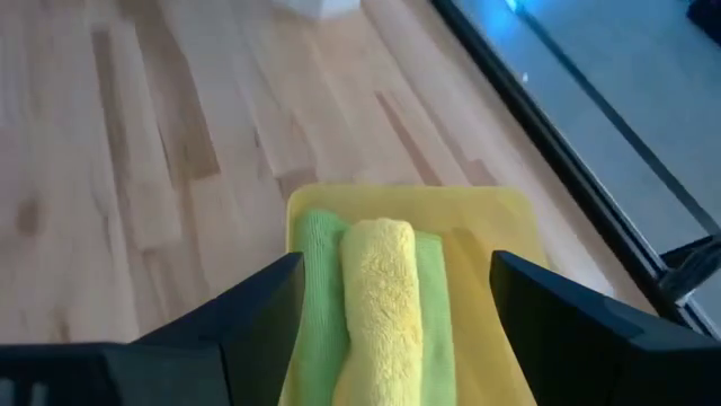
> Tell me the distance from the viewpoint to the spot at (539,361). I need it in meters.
Around 0.081 meters
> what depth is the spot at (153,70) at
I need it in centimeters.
Around 37.2 centimeters
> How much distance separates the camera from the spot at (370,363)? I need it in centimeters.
Around 20.1 centimeters
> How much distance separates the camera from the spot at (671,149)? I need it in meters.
Around 1.526 meters
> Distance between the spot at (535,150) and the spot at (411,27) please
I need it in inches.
Around 8.5 inches
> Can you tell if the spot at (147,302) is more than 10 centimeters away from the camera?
Yes
